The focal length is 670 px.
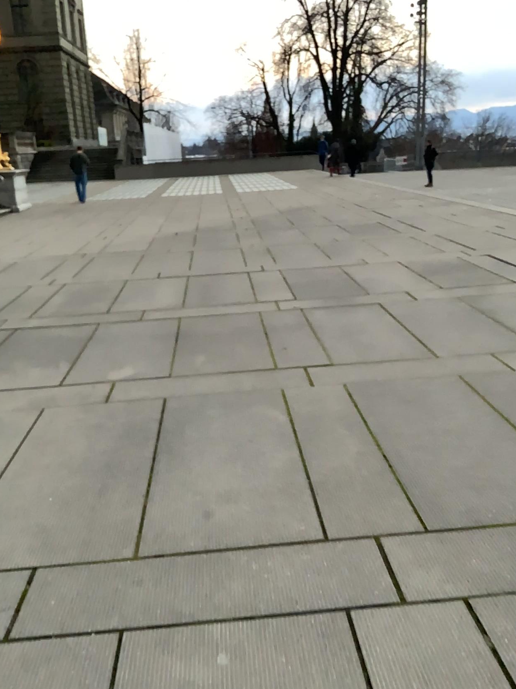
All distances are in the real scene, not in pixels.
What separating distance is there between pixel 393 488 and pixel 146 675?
139cm

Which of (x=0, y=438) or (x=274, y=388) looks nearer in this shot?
(x=0, y=438)

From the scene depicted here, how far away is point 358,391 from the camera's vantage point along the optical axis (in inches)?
163

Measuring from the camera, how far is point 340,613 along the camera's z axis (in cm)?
221

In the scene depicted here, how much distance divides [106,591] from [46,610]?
205 mm

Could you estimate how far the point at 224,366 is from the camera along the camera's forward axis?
15.5ft

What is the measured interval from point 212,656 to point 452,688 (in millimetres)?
706

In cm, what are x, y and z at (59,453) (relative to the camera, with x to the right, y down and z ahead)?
(-104, 57, 351)

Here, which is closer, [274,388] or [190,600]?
[190,600]

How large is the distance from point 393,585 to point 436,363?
2432mm

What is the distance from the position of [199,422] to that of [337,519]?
128 cm

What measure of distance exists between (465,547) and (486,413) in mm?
1343

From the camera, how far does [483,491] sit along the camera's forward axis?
2.92 meters

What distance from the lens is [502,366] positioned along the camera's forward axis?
4394mm

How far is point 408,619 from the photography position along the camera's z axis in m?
2.17

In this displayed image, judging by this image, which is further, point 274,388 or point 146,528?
point 274,388

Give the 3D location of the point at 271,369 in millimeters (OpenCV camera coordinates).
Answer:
(94, 176, 4627)

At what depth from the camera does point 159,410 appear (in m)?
4.03

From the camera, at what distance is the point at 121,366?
15.9ft

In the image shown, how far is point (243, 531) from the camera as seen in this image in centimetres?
272

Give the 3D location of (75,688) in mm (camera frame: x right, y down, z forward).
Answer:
(-536, 1005, 1980)

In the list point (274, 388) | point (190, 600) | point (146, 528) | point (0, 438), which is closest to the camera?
point (190, 600)

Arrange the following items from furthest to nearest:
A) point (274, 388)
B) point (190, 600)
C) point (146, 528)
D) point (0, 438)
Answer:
point (274, 388) → point (0, 438) → point (146, 528) → point (190, 600)
